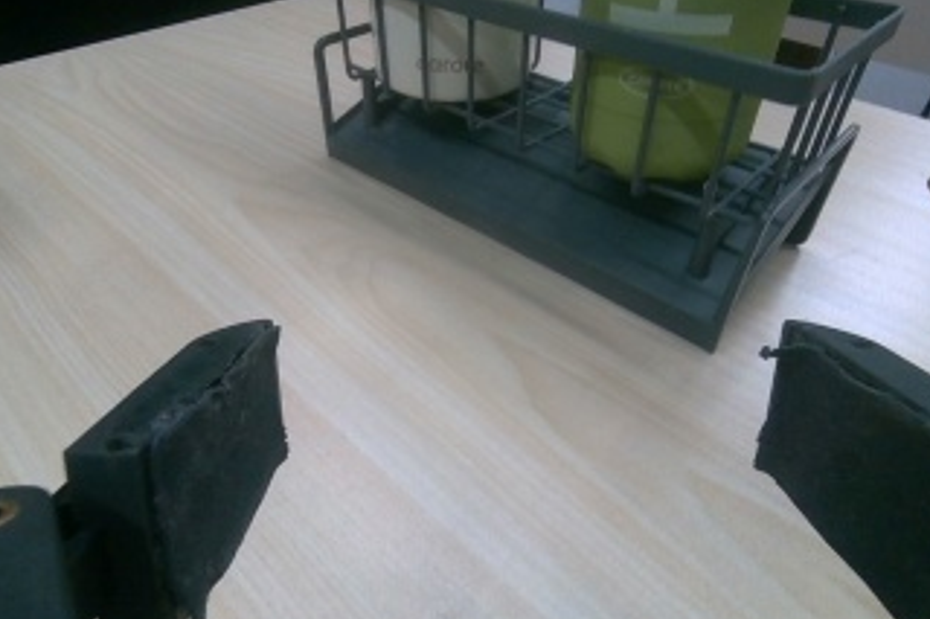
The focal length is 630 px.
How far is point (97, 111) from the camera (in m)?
0.387
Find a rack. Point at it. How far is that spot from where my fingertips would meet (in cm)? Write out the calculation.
Where the fingertips would meet: at (516, 344), depth ≈ 11.2 cm
Rack: at (661, 242), depth ≈ 25.4 cm
Ahead = object depth - fingertip depth = 25.4 - 11.2 = 14.2 cm
Right of the fingertips ≈ 6.9 cm
Down from the fingertips ≈ -3.3 cm
Straight-line distance = √(ahead² + right² + down²) = √(14.2² + 6.9² + (-3.3)²) = 16.1 cm
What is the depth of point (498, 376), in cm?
22.7
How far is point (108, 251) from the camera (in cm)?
28.1
